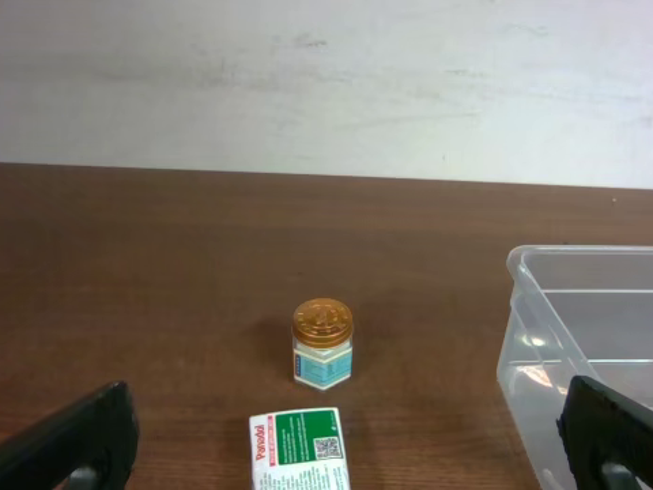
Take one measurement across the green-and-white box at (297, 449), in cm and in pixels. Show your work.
Actual size ≈ 4.9 cm
Edges: (250, 452), (344, 448)
Size in the image = sqrt((344 - 250)^2 + (452 - 448)^2) = 94 px
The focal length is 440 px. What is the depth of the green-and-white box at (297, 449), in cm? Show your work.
Distance = focal length * actual size / size in the image = 440 * 4.9 / 94 = 22.9 cm
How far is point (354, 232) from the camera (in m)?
0.494
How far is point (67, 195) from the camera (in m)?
0.531
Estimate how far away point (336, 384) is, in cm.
30.8
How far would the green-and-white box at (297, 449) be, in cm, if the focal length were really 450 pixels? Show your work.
Distance = focal length * actual size / size in the image = 450 * 4.9 / 94 = 23.5 cm
